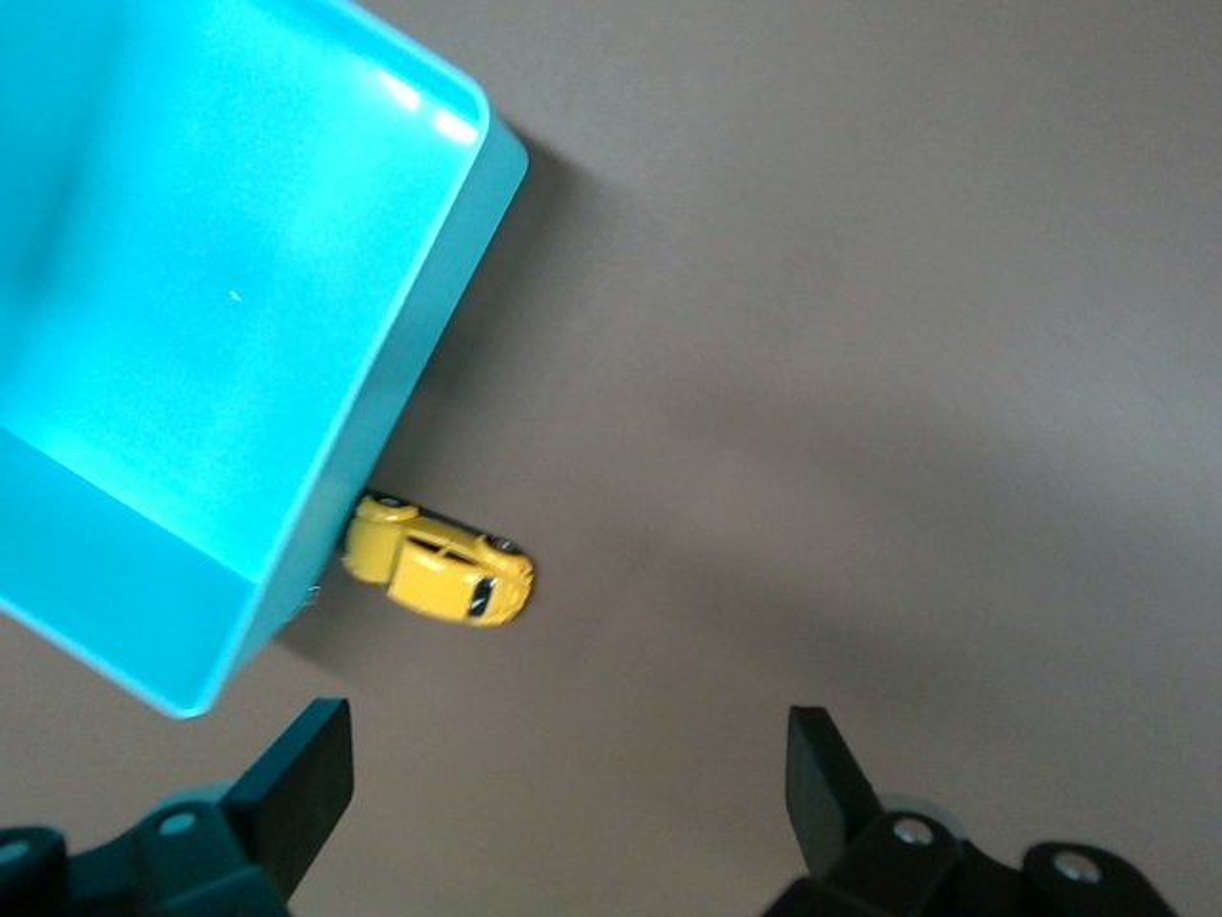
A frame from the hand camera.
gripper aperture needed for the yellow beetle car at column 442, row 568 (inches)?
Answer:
2.0
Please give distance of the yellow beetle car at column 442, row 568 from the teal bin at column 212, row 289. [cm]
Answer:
20.1
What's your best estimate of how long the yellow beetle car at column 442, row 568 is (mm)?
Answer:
107
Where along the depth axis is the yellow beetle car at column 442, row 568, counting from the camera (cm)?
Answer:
39.6
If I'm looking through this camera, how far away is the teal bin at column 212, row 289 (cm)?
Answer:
40.7
